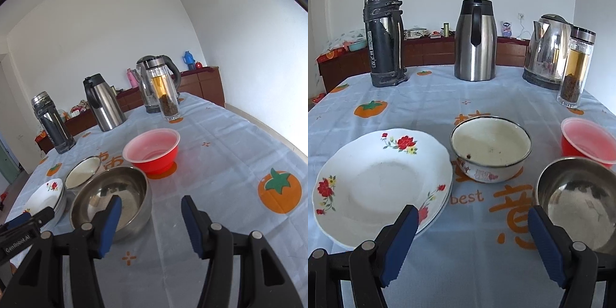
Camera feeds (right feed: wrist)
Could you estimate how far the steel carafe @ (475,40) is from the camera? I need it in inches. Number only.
16.8
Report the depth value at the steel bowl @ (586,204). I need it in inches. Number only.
6.7
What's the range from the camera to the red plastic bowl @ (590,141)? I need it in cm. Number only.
27.2
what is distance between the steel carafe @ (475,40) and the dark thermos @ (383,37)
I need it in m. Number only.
0.267
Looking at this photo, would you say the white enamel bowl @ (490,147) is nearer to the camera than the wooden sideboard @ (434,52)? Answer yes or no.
Yes.
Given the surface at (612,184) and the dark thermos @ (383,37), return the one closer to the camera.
surface at (612,184)
